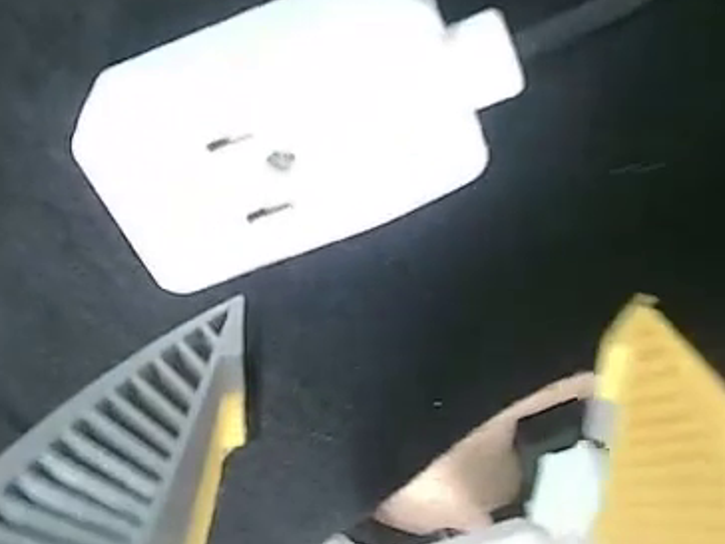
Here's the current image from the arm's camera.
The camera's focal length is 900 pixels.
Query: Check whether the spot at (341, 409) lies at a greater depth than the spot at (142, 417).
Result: Yes.
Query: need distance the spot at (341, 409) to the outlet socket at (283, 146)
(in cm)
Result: 7.8
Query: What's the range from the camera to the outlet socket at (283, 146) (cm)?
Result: 11.3
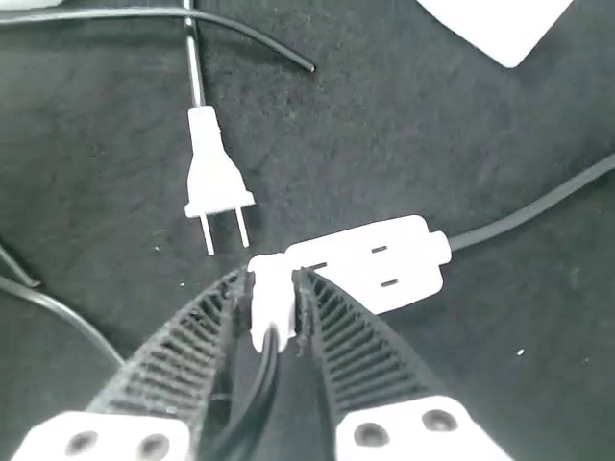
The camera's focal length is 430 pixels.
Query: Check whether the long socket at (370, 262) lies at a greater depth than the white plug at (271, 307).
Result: Yes.
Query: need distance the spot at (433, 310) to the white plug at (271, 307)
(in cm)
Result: 6.8
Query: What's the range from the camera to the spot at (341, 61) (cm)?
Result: 16.3
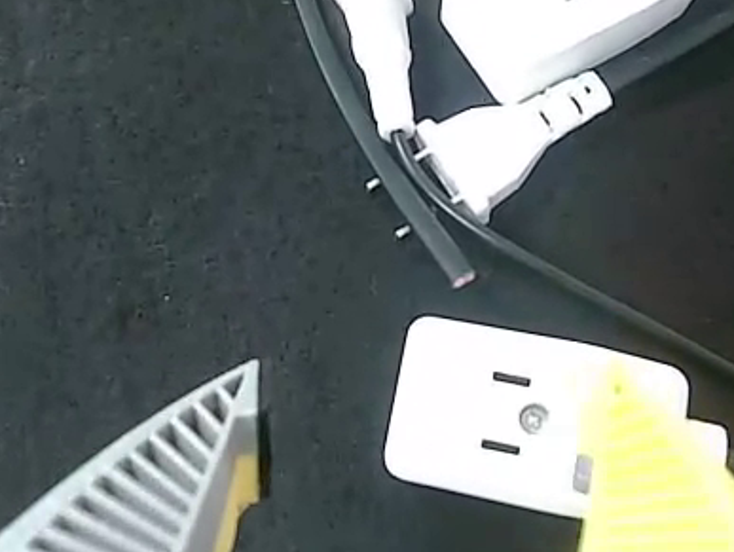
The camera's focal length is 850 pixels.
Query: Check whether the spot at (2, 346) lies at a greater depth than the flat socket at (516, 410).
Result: Yes.
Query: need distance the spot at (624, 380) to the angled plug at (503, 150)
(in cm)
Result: 5.9
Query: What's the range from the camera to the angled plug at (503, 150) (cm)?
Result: 16.7
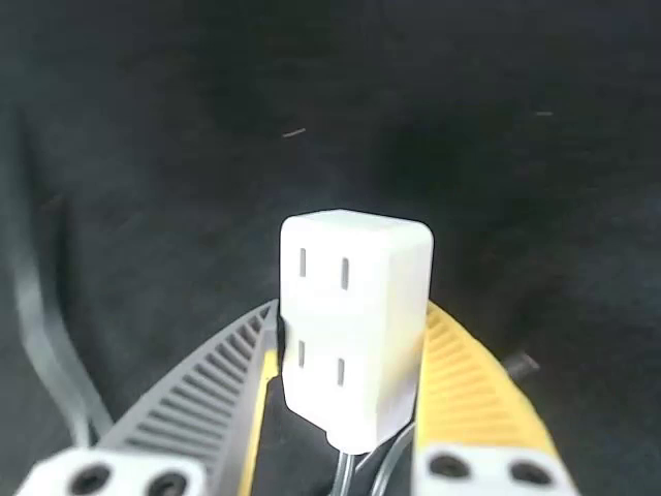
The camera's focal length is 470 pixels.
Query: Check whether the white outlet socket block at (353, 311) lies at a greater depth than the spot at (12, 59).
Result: No.
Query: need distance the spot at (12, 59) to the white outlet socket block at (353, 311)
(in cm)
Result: 14.7
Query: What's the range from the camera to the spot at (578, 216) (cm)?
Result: 14.4
